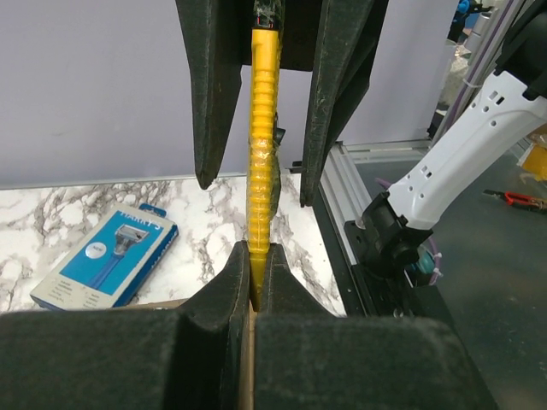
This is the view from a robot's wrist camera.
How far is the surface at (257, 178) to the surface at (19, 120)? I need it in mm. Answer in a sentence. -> Going straight from the surface at (257, 178) to the surface at (19, 120) covers 643mm.
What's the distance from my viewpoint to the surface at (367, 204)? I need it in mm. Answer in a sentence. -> In this image, the depth of the surface at (367, 204) is roughly 653mm.
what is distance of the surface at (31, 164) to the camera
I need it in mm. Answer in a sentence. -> The surface at (31, 164) is at a depth of 639mm.
